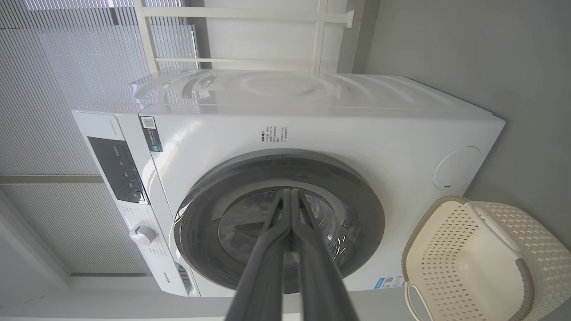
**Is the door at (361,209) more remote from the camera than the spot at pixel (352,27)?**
no

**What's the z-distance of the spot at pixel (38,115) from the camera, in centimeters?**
approximately 129.6 centimeters

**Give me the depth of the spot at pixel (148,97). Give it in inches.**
approximately 17.2 inches

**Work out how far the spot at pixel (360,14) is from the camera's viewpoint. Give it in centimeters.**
approximately 96.8 centimeters

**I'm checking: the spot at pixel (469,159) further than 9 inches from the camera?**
yes

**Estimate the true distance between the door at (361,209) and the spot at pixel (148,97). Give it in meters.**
approximately 0.494 meters

